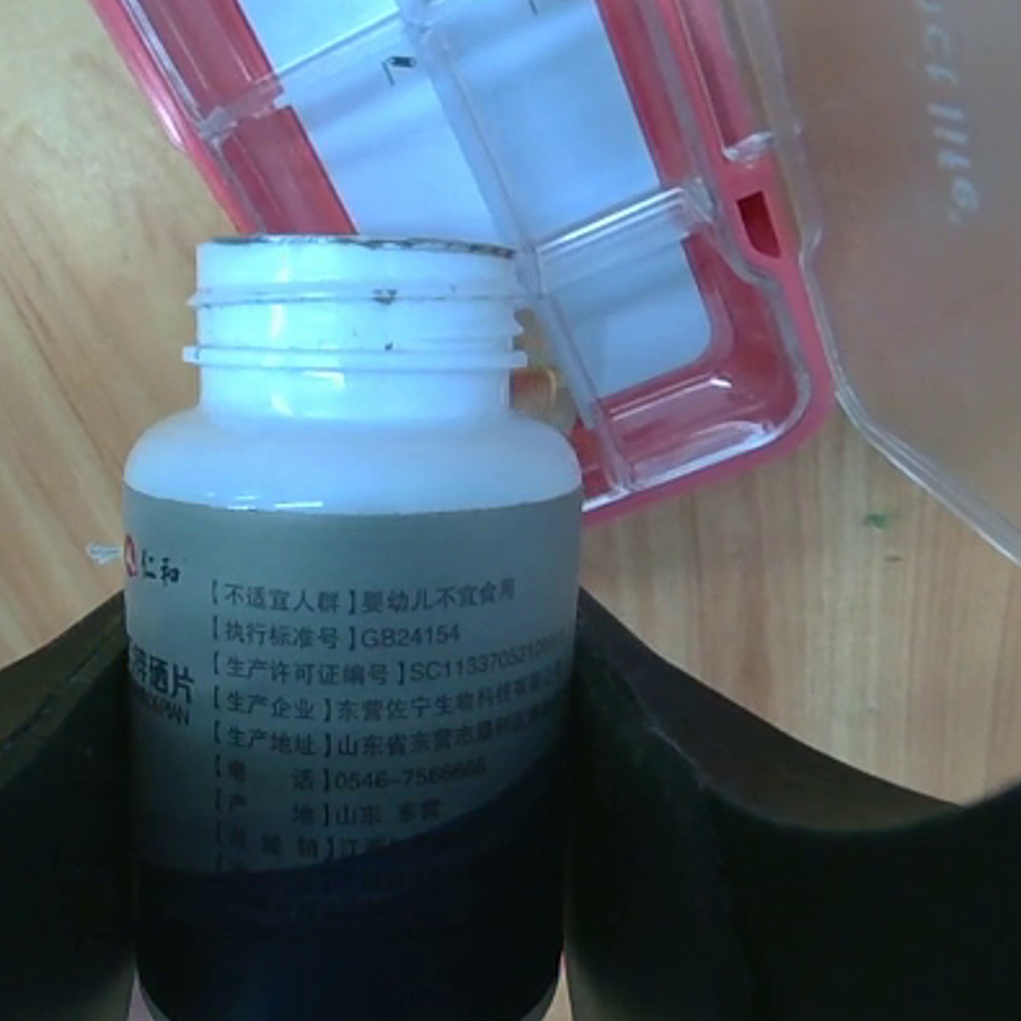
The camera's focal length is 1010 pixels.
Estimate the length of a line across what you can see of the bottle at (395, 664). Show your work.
True size ≈ 4.5 cm
Edge pixels: (130, 664), (569, 664)
Apparent size = 569 - 130 = 439 px
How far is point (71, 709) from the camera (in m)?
0.095
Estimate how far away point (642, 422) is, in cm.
15.2
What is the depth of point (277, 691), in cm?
9.2
